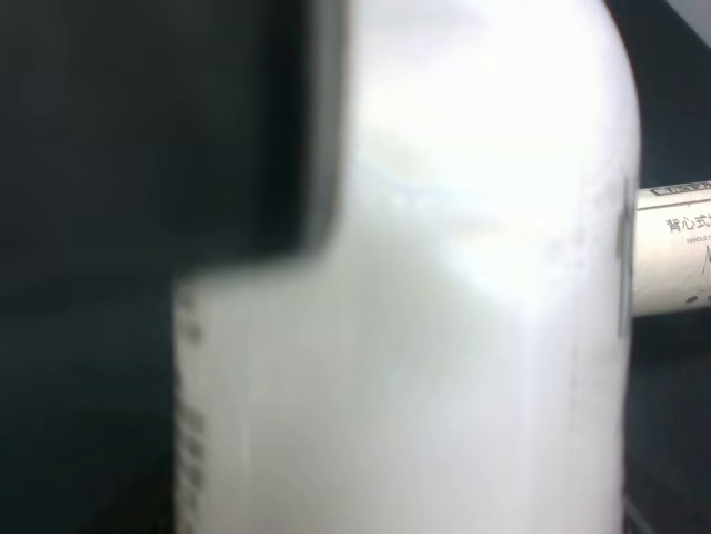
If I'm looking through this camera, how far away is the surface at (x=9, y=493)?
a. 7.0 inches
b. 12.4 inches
b. 12.4 inches
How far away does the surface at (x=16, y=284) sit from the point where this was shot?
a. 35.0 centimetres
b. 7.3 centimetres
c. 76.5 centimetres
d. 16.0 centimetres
a. 35.0 centimetres
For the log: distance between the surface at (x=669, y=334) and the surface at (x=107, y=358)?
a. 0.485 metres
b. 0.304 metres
b. 0.304 metres
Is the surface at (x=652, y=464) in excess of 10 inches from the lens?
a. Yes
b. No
a. Yes
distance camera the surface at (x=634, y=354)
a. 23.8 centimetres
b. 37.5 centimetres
b. 37.5 centimetres
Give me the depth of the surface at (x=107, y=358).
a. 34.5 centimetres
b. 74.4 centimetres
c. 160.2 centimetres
a. 34.5 centimetres
